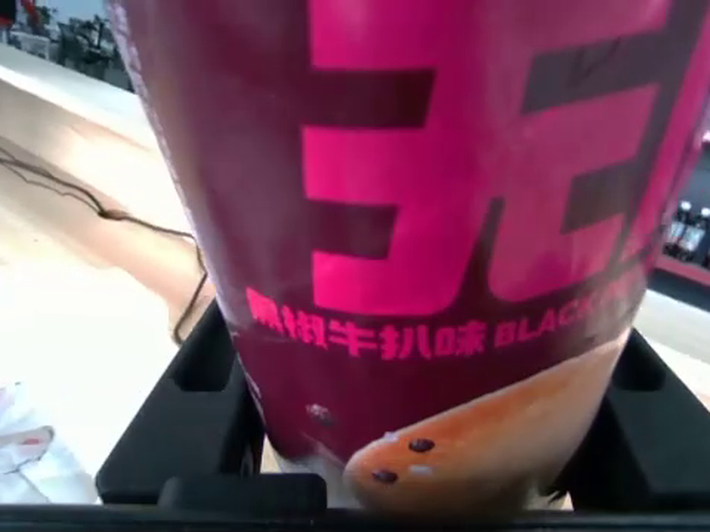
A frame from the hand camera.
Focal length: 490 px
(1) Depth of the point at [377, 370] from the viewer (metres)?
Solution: The camera sees the point at [377, 370] at a depth of 0.058 m.
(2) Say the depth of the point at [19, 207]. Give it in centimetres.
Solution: The z-distance from the camera to the point at [19, 207] is 73.1 cm.
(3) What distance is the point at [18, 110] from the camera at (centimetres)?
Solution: Along the camera's viewing axis, the point at [18, 110] is 93.7 cm out.
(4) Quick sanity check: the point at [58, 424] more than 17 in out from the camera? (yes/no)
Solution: no
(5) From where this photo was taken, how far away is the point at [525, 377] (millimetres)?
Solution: In this image, the depth of the point at [525, 377] is roughly 60 mm.
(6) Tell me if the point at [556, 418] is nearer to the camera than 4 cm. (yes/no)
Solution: no
